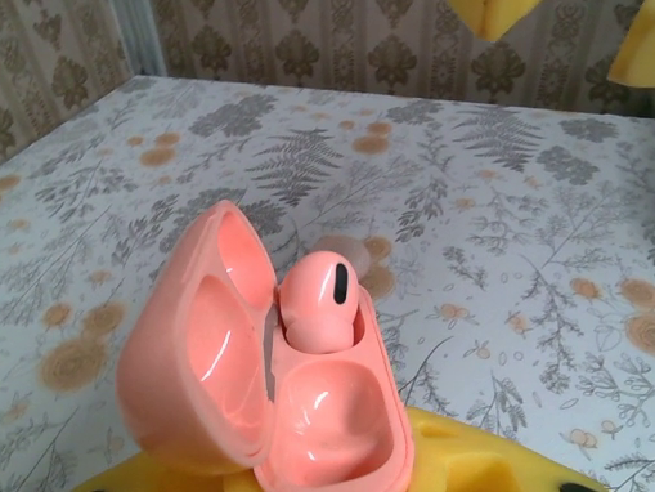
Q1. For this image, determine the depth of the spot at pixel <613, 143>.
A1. 53.9 cm

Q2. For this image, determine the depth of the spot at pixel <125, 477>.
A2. 6.8 cm

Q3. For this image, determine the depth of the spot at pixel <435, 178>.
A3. 50.2 cm

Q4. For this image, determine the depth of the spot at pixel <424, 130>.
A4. 58.0 cm

